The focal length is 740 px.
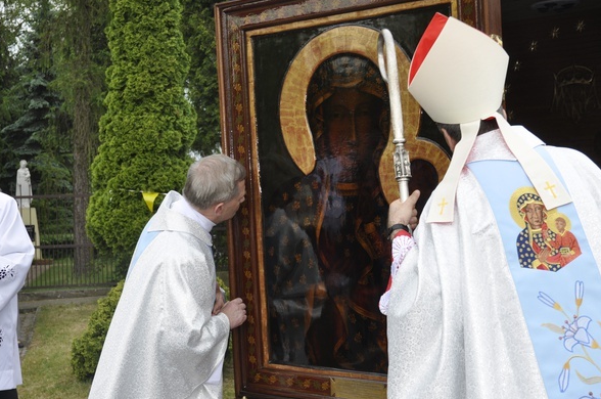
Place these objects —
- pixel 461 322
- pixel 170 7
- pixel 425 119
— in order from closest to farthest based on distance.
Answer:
pixel 461 322
pixel 425 119
pixel 170 7

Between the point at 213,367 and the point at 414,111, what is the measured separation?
145 cm

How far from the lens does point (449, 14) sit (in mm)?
2922

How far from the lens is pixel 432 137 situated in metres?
3.09

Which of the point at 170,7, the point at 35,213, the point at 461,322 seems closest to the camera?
the point at 461,322

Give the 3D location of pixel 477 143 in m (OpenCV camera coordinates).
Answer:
(0.61, -0.19, 2.53)

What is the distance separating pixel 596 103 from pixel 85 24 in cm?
1112

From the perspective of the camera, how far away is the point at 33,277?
1465 centimetres

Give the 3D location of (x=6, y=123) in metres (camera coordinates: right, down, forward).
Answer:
(-9.40, -2.44, 23.57)

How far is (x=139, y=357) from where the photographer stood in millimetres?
3208

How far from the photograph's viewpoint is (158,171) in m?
8.83

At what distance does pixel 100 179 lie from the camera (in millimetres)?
9162

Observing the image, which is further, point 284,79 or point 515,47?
point 515,47

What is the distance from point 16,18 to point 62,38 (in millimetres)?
3298

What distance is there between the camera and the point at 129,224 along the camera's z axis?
8.72 meters

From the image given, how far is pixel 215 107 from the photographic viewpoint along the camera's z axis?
14.9 meters

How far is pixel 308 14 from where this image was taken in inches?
130

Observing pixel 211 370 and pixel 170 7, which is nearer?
pixel 211 370

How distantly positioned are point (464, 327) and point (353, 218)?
107cm

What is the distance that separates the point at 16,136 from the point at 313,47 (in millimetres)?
22605

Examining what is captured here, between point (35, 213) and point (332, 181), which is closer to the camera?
point (332, 181)

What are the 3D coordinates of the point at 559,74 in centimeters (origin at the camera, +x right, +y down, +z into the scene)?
(186, -90, 528)

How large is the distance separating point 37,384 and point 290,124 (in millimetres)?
6528
